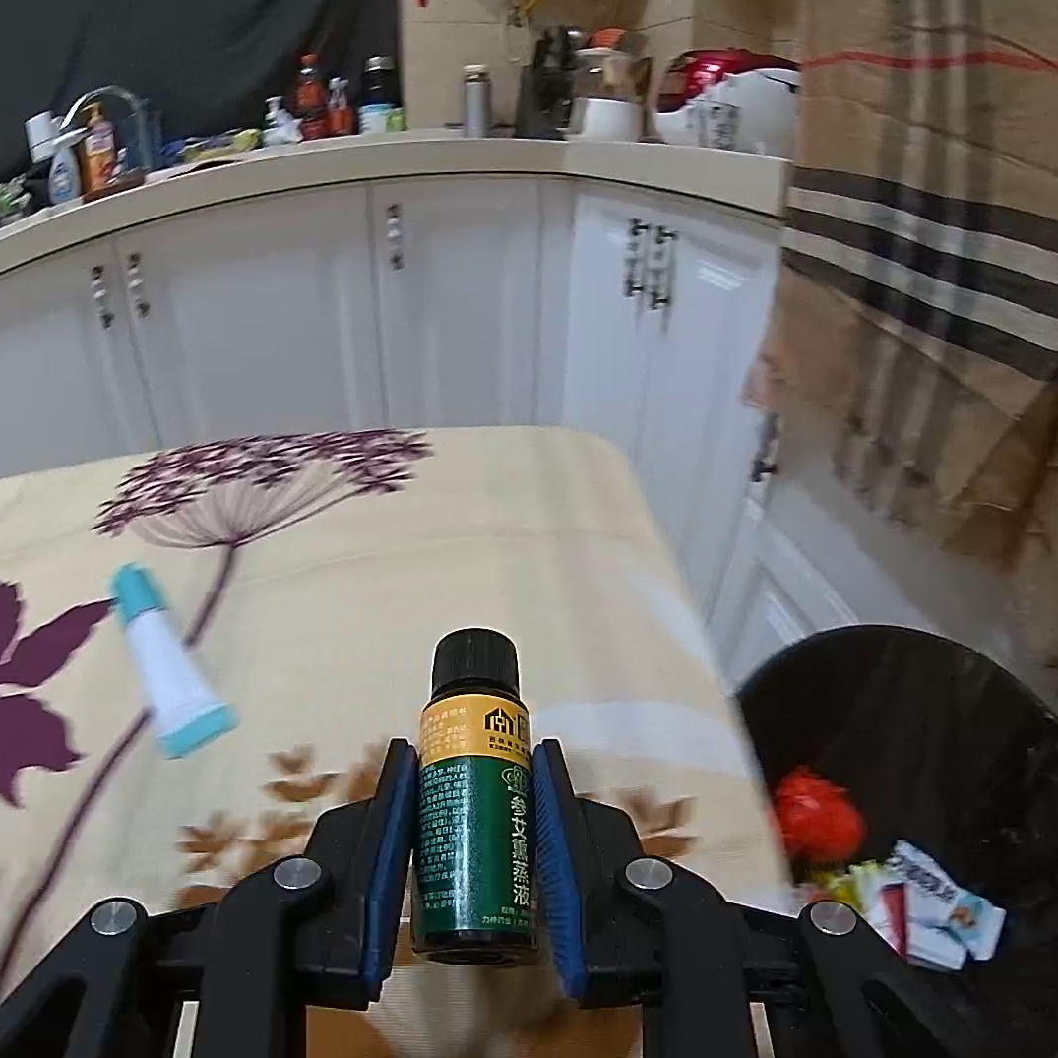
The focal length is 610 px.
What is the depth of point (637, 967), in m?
0.062
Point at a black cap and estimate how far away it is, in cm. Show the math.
Pixel: (471, 655)
Opposite edges: (434, 660), (517, 661)
Apparent size = sqrt((517 - 434)^2 + (661 - 660)^2) = 83 px
Physical size: about 1.8 cm
Distance from the camera = focal length * physical size / apparent size = 610 * 1.8 / 83 = 13.2 cm
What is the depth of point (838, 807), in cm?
29.1
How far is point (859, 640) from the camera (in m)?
0.298
